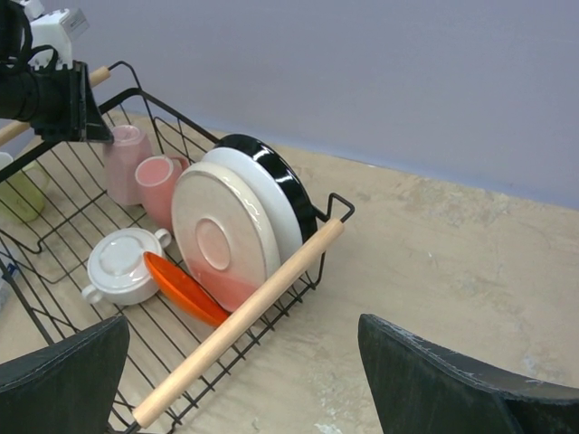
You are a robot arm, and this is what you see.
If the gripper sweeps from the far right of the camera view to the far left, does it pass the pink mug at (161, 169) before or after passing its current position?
after

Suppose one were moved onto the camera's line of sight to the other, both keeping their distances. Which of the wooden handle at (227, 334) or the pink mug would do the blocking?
the wooden handle

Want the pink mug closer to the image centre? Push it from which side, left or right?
left

